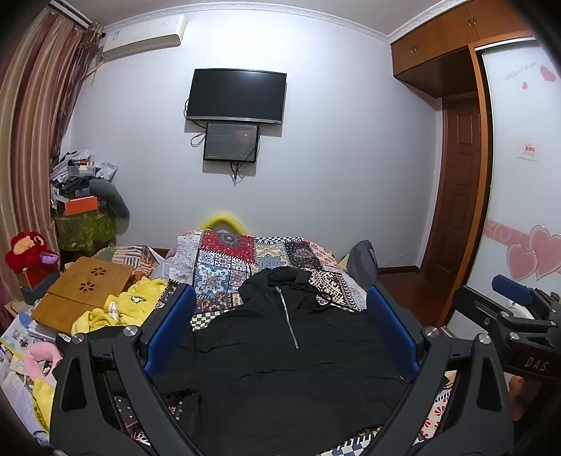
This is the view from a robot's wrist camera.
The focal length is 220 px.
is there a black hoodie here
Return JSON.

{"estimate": true}

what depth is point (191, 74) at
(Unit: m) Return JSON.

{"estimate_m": 1.27}

